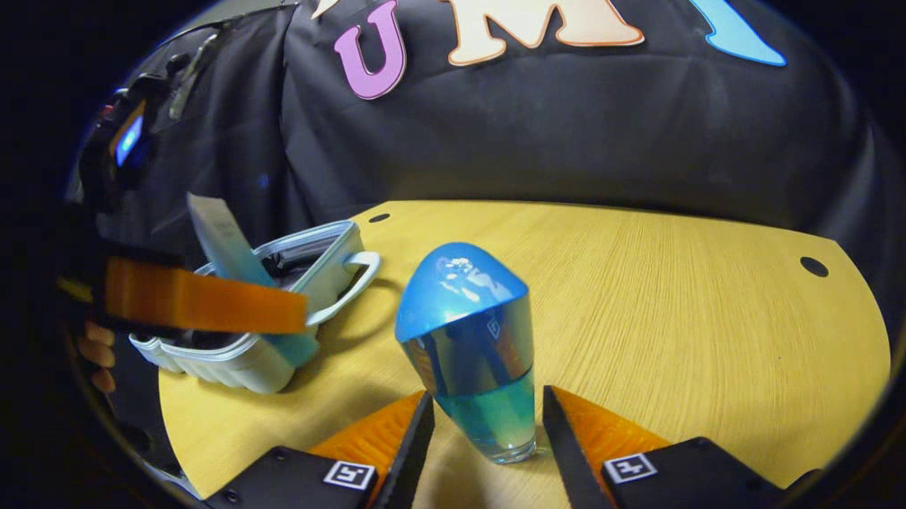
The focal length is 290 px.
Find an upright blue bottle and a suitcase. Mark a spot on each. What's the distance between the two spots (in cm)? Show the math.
Upright blue bottle: at (473, 344), depth ~ 7.7 cm
Suitcase: at (271, 362), depth ~ 19.4 cm
Difference in the image plane ~ 20.3 cm
Depth difference = 19.4 - 7.7 = 11.7 cm
Total distance = sqrt(difference in the image plane**2 + depth difference**2) = sqrt(20.3**2 + 11.7**2) = 23.4 cm
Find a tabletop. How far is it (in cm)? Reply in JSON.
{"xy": [675, 327], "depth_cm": 20.4}
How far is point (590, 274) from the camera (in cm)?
30.3
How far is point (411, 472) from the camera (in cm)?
8.0
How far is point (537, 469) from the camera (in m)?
0.133
